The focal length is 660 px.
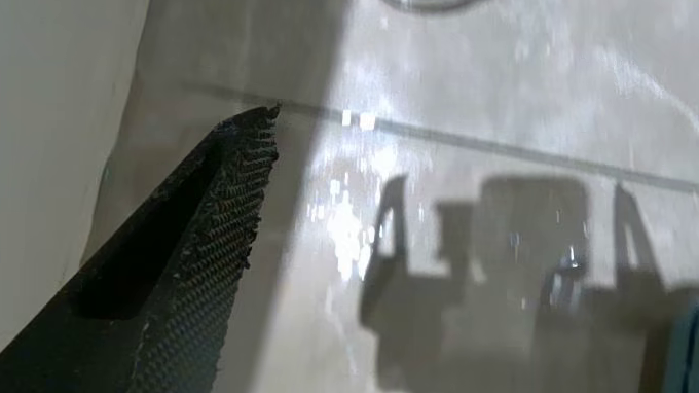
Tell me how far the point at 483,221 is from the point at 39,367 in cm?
22.2

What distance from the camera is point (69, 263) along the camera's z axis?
303 millimetres

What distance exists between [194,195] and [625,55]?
9.22 inches

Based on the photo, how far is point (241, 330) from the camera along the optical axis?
11.32 inches

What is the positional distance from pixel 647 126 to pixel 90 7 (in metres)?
0.238

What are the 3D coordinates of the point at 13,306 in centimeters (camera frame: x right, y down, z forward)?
(-13.1, 4.3, 28.3)

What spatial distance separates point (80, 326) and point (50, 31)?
21.4 centimetres

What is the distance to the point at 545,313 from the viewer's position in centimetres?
27.2

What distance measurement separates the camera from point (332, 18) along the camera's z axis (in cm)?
28.9

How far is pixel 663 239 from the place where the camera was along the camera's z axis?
10.56 inches

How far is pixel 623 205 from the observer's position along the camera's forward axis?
0.892 feet

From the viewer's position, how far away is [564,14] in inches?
10.98

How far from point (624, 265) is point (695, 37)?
0.106 meters

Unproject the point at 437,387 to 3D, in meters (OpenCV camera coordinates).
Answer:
(0.037, 0.079, 0.275)

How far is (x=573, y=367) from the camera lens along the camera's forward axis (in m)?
0.269

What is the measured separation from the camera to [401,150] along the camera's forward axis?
284mm

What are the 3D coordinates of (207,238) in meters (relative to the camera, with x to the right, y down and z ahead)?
(-0.020, 0.006, 0.097)

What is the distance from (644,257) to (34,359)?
249mm
